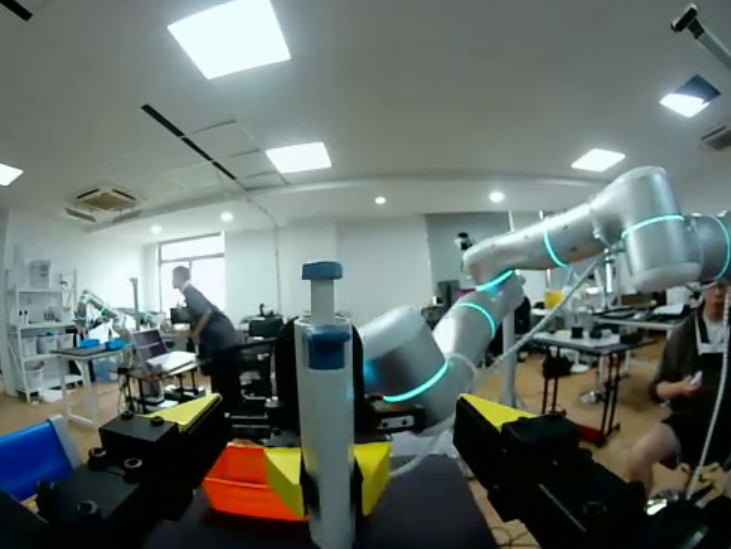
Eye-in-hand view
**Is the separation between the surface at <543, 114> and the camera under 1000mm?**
No

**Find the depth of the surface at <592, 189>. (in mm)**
4109mm

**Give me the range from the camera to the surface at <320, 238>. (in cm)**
532.5cm

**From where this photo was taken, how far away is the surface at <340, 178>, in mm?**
3870mm

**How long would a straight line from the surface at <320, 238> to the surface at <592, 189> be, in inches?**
186.9in

